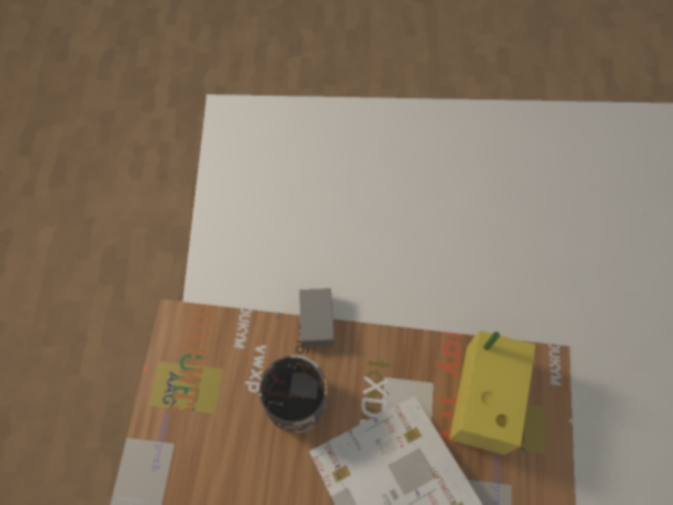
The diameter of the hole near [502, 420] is 12 mm.
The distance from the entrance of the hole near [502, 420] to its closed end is 7 mm.
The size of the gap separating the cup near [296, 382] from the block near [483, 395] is 122 mm.
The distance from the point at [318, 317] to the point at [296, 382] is 67 mm.
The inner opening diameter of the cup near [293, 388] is 58 mm.
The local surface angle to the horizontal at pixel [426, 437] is 11°.
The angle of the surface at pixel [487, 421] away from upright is 90°.
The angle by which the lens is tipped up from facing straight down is 25°.
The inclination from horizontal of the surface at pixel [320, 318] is 0°.
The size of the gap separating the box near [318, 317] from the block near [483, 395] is 131 mm.
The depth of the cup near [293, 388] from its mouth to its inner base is 53 mm.
